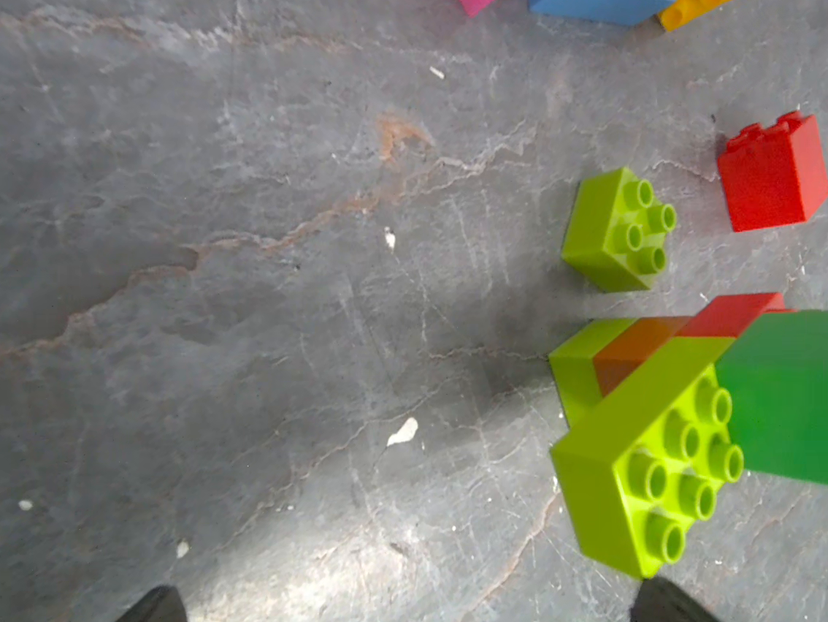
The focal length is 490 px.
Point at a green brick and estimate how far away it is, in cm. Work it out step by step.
Position in the image: (620, 224)
Opposite edges: (571, 217), (664, 242)
Size in the image = sqrt((664 - 571)^2 + (242 - 217)^2) = 96 px
Physical size ≈ 3.6 cm
Distance = focal length * physical size / size in the image = 490 * 3.6 / 96 = 18.4 cm
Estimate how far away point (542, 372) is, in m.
0.180
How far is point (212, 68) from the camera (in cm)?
11.8
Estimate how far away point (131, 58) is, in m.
0.109
